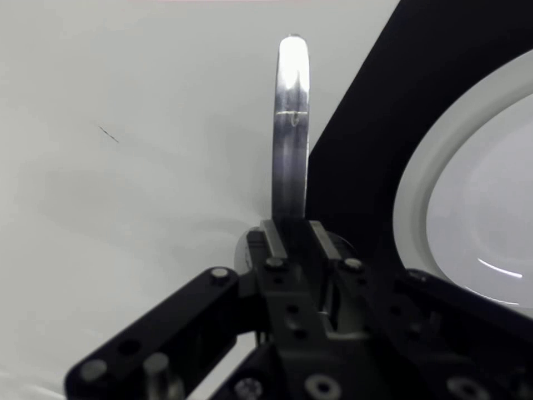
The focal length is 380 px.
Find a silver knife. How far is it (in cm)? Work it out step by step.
Position in the image: (290, 161)
Endpoints: (287, 217), (294, 35)
Size in pixels = √((294 - 287)² + (217 - 35)²) = 182 px
True size ≈ 7.7 cm
Distance from the camera = focal length · true size / size in pixels = 380 · 7.7 / 182 = 16.1 cm
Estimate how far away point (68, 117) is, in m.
0.328
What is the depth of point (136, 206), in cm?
36.5
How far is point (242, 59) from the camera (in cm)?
28.0
